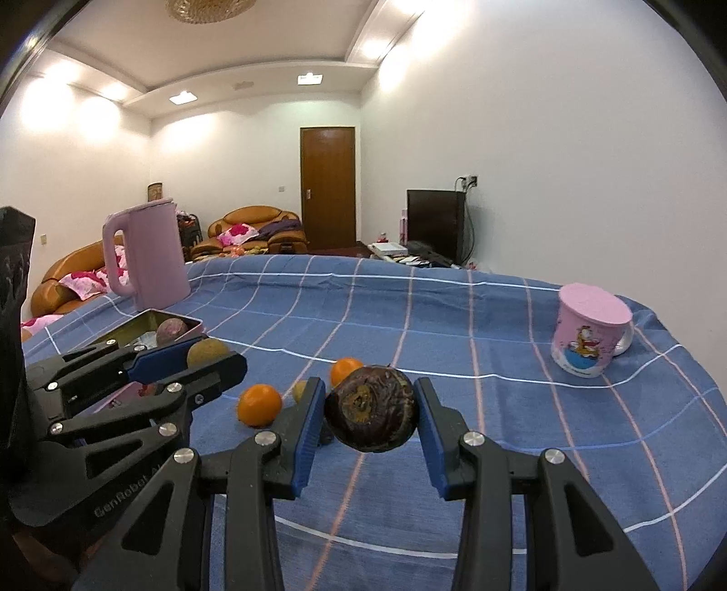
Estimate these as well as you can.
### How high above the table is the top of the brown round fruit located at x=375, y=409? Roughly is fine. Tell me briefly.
It reaches 4 in.

